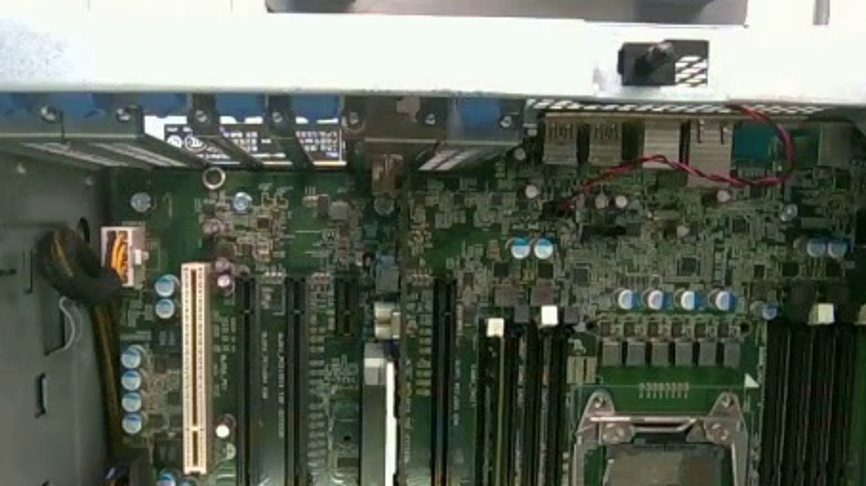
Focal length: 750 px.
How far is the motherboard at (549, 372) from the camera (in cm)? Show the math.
True span ≈ 31.0 cm
Edges: (122, 363), (853, 379)
Span in the image = √((853 - 122)² + (379 - 363)²) = 731 px
Distance = focal length · true span / span in the image = 750 · 31.0 / 731 = 31.8 cm
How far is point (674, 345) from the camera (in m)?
0.315
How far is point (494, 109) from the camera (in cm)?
19.3
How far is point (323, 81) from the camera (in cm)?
16.1
